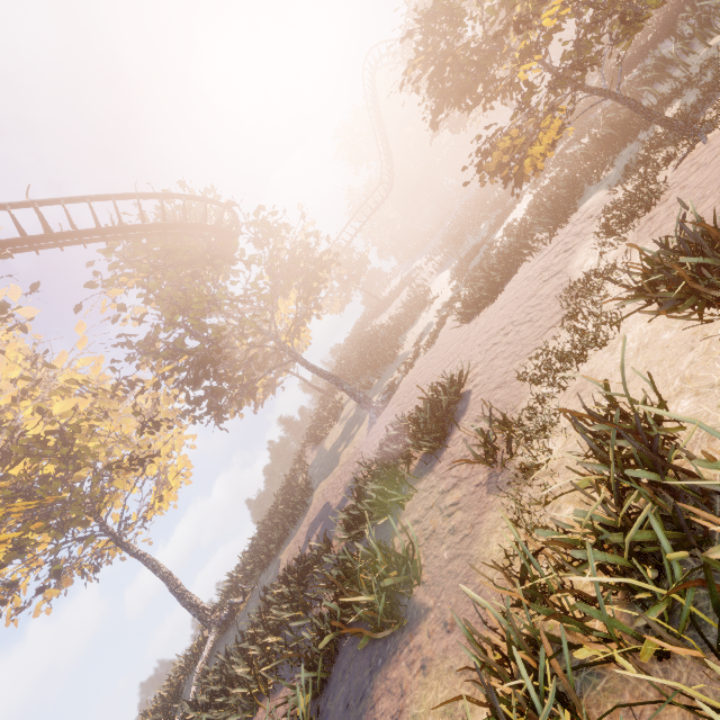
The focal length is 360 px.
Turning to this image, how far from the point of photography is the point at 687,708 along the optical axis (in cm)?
259

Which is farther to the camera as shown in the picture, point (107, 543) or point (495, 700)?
point (107, 543)

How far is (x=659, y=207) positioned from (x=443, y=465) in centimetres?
830

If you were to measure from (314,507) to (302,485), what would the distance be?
6.10m

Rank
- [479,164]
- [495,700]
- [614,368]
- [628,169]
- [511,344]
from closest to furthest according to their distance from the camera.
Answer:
[495,700] → [614,368] → [479,164] → [511,344] → [628,169]

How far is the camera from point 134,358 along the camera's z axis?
75.8 feet

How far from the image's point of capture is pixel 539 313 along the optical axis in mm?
11156

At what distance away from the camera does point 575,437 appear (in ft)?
20.5

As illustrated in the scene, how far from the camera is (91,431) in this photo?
58.3 ft

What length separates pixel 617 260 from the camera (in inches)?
362

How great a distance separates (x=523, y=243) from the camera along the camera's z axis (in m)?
16.0

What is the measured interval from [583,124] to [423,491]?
26.2m

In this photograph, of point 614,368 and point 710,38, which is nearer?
point 614,368

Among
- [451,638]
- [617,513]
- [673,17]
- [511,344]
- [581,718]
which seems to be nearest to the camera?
[581,718]

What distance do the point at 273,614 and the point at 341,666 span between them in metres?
7.04

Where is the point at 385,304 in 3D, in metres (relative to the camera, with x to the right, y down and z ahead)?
(3.18, -6.99, 45.22)

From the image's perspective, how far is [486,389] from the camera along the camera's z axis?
1043 cm

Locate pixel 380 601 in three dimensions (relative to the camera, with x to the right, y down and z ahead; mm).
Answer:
(389, 4514, 6734)

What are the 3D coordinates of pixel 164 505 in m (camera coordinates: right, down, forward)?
(-14.67, 10.95, 27.06)

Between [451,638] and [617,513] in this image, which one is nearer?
[617,513]

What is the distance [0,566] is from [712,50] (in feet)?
118

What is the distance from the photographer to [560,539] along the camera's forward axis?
14.0 feet

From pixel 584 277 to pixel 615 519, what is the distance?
789cm
